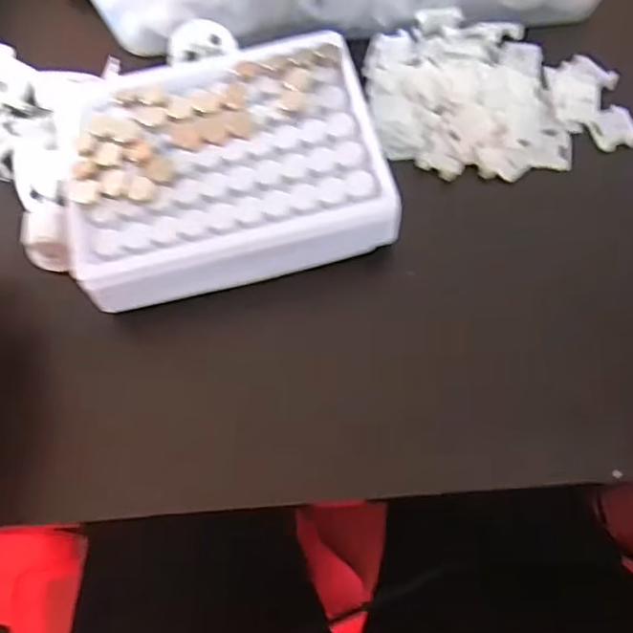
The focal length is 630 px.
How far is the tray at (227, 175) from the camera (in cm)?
27.8
